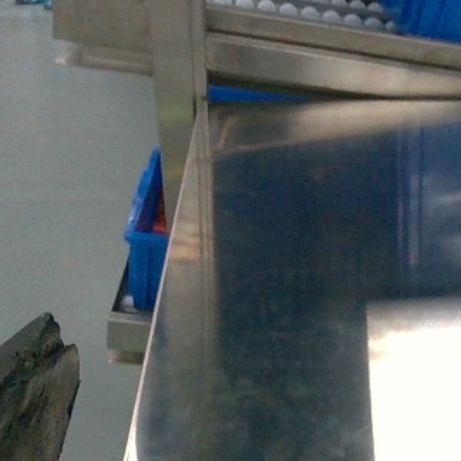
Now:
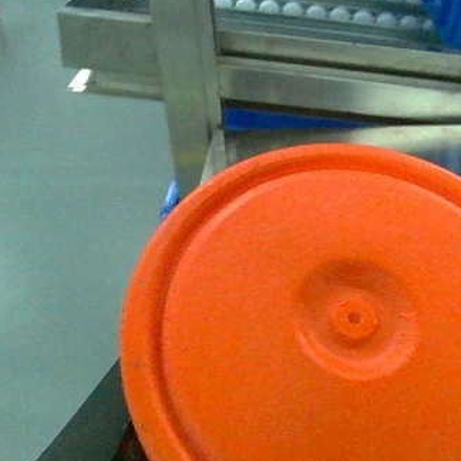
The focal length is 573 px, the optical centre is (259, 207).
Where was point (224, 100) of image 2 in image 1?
[209, 72]
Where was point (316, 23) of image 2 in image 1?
[290, 17]
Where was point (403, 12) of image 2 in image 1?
[366, 14]
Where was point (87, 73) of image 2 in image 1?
[74, 47]
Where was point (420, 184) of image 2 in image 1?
moved
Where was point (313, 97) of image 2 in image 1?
[292, 72]
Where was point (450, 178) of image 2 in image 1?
moved
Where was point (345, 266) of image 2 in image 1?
out of view
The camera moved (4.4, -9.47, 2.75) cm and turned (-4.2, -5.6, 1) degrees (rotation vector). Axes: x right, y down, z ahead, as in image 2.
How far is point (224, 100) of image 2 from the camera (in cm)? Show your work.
In image 1: (209, 72)
Lens distortion: small
Without the rotation = (209, 72) rotated by (4.2, 5.6, -1) degrees = (262, 28)
Disparity in y = 28 - 100 = -72 px
Pixels from centre = 28 - 207 = -179 px
Depth = (focal length * move down - pixels from centre * move ahead) / disparity = (573 * (-9.47) - (-179) * 2.75) / (-72) = (-5426.31 - (-492.25)) / (-72) = -4934.06 / (-72) = 68.5 cm
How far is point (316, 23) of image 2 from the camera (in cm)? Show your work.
In image 1: (290, 17)
Lens distortion: small
Without the rotation = (290, 17) rotated by (4.2, 5.6, -1) degrees = (344, -34)
Disparity in y = -34 - 23 = -57 px
Pixels from centre = -34 - 207 = -241 px
Depth = (focal length * move down - pixels from centre * move ahead) / disparity = (573 * (-9.47) - (-241) * 2.75) / (-57) = (-5426.31 - (-662.75)) / (-57) = -4763.56 / (-57) = 83.6 cm
